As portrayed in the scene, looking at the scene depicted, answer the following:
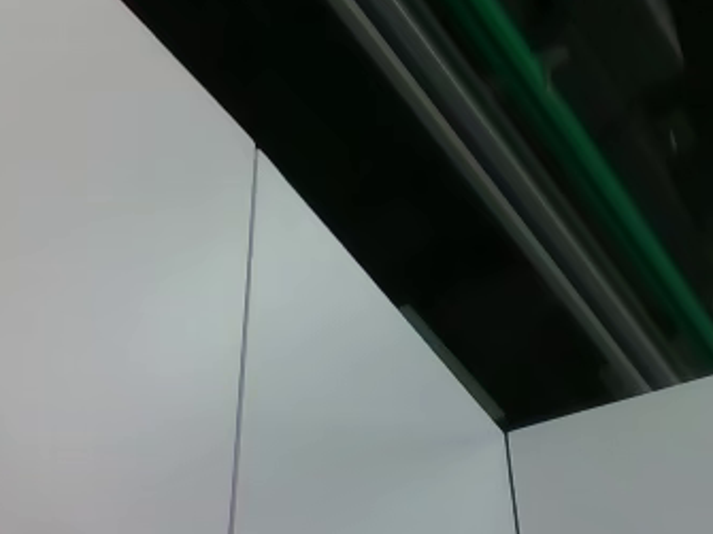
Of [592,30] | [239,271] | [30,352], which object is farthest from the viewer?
[592,30]

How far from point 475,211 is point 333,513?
154.5 centimetres

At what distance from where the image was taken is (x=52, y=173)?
0.611 metres

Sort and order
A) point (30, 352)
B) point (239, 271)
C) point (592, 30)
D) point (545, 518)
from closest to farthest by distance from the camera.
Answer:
1. point (30, 352)
2. point (239, 271)
3. point (545, 518)
4. point (592, 30)

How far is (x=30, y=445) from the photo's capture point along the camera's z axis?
20.92 inches

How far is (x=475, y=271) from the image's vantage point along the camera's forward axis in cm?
240.0

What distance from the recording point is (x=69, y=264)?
599mm

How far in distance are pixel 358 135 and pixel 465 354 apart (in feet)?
2.113

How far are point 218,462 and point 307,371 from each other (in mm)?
135

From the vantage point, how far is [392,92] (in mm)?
2013

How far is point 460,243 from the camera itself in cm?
234.5

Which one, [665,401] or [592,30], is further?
[592,30]

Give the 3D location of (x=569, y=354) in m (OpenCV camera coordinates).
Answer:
(0.419, 0.173, 2.539)

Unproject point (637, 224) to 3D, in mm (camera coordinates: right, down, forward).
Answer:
(524, -80, 2401)

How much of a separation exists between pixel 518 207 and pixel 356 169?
0.932 ft

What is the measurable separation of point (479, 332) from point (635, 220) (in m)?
0.382

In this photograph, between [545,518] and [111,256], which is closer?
[111,256]

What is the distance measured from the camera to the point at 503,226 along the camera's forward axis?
2201mm

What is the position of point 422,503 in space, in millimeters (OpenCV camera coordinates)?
(44, 158, 862)

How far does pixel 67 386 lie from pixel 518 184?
163.9 centimetres

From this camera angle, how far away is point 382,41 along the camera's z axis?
1.906m

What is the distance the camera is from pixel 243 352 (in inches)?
28.13

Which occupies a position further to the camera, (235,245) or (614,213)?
(614,213)
